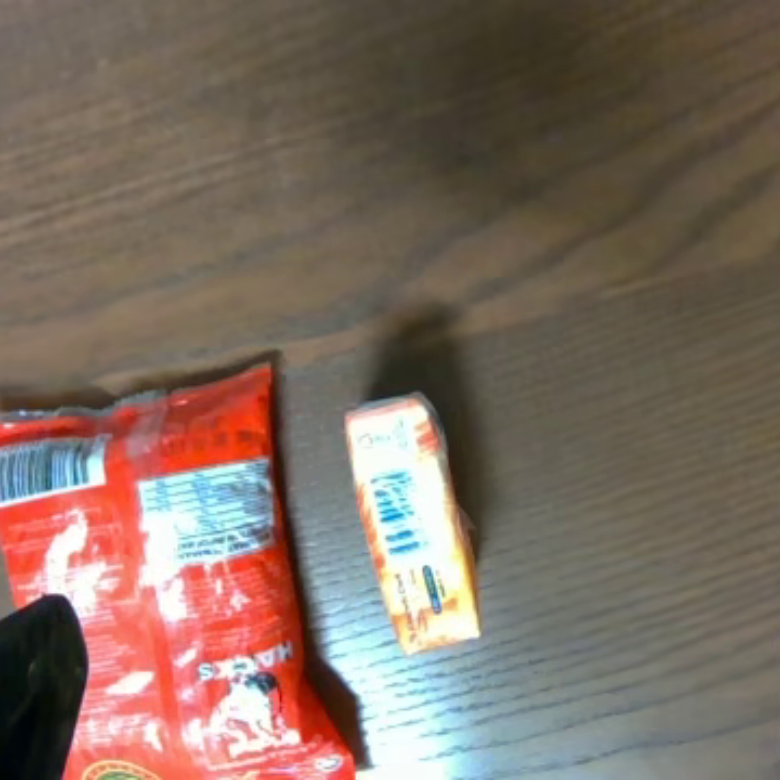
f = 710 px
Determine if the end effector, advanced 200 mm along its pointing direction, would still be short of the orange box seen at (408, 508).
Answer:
no
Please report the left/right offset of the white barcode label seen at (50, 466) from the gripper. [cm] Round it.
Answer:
12 cm left to line up with the white barcode label seen at (50, 466).
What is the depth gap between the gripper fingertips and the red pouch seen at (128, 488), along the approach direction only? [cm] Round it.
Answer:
I'd say 12 cm.
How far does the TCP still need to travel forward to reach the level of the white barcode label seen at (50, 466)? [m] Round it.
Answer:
0.13 m more.
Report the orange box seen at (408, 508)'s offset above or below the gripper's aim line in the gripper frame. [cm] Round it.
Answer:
The TCP, moving up or down in the end effector's frame to center on the orange box seen at (408, 508), needs to go 5 cm down.
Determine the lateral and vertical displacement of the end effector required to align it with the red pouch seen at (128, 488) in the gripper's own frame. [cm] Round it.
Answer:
The sideways and vertical offset from the gripper's axis to the red pouch seen at (128, 488) is 10 cm left and 6 cm down.
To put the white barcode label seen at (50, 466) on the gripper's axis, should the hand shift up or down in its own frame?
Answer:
In the end effector's frame, pointing straight at the white barcode label seen at (50, 466) requires the gripper to move down.
